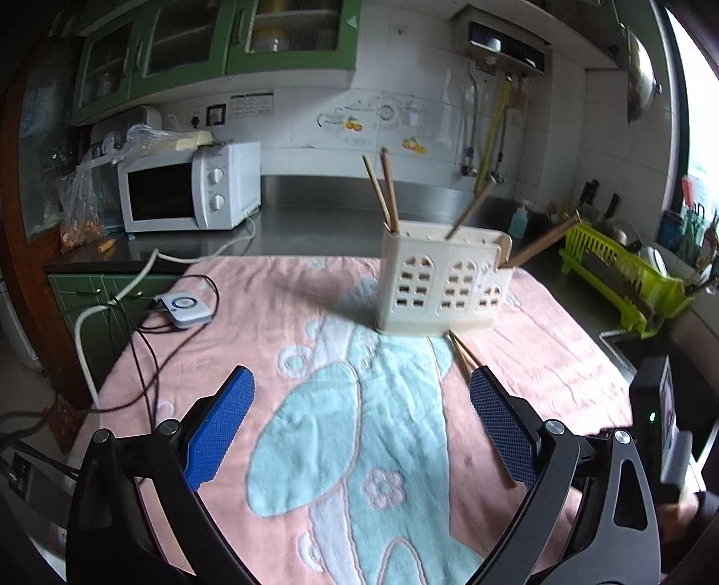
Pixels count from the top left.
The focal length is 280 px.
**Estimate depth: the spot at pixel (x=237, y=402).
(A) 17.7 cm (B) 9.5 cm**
(B) 9.5 cm

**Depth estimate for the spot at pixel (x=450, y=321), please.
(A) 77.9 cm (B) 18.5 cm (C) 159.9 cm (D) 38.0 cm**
(D) 38.0 cm

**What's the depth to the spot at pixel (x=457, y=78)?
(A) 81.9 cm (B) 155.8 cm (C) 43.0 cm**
(A) 81.9 cm

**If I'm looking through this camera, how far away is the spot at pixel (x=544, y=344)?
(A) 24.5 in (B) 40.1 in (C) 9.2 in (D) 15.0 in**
(D) 15.0 in

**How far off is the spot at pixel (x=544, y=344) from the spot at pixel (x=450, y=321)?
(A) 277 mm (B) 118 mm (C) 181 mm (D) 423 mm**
(C) 181 mm

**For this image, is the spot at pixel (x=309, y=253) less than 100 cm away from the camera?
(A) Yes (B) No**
(A) Yes

